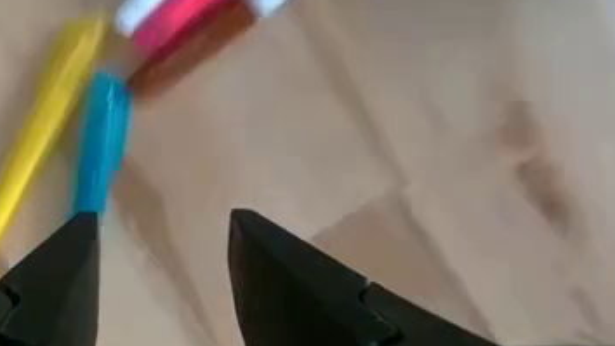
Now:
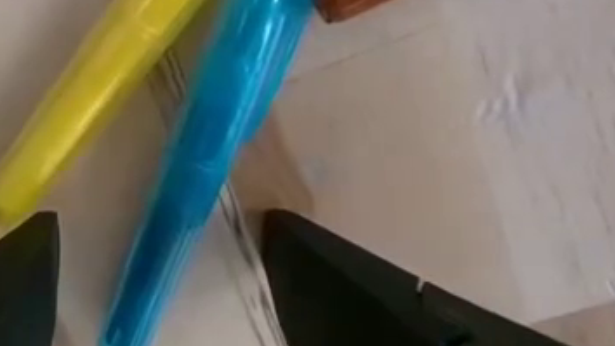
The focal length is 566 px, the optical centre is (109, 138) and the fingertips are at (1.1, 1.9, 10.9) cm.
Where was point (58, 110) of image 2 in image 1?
[12, 170]
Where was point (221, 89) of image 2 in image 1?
[94, 145]
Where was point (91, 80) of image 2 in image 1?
[25, 151]
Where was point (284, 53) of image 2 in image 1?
[122, 123]
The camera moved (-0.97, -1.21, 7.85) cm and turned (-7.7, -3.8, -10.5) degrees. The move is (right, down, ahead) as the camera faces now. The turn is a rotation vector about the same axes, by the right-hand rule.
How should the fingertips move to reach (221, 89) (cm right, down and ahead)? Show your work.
Same point in image 1: (94, 145)
Lens distortion: small
With the camera's turn undone = (94, 145) rotated by (7.7, 3.8, 10.5) degrees = (137, 70)
Parallax in x = 137 - 221 = -84 px
Pixels from centre = 137 - 109 = 28 px
Depth = (focal length * move right - pixels from centre * move ahead) / parallax = (566 * (-0.97) - 28 * 7.85) / (-84) = (-549.02 - 219.8) / (-84) = -768.82 / (-84) = 9.2 cm
Right of the camera = (x - centre x) * depth / focal length = (221 - 109) * 9.2 / 566 = 1.8 cm
Down from the camera = (y - centre y) * depth / focal length = (89 - 138) * 9.2 / 566 = -0.8 cm
Offset = (right, down, depth) - fingertips = (1.8, -0.8, 9.2) - (1.1, 1.9, 10.9) = (0.7, -2.7, -1.7) cm
If I closed now, would that point be between the fingertips? no
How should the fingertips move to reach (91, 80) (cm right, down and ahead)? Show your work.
Same point in image 1: (25, 151)
Lens distortion: small
With the camera's turn undone = (25, 151) rotated by (7.7, 3.8, 10.5) degrees = (68, 63)
Parallax in x = 68 - 91 = -23 px
Pixels from centre = 68 - 109 = -41 px
Depth = (focal length * move right - pixels from centre * move ahead) / parallax = (566 * (-0.97) - (-41) * 7.85) / (-23) = (-549.02 - (-321.85)) / (-23) = -227.17 / (-23) = 9.9 cm
Right of the camera = (x - centre x) * depth / focal length = (91 - 109) * 9.9 / 566 = -0.3 cm
Down from the camera = (y - centre y) * depth / focal length = (80 - 138) * 9.9 / 566 = -1.0 cm
Offset = (right, down, depth) - fingertips = (-0.3, -1.0, 9.9) - (1.1, 1.9, 10.9) = (-1.4, -2.9, -1.0) cm
If I closed now, would that point be between the fingertips? no
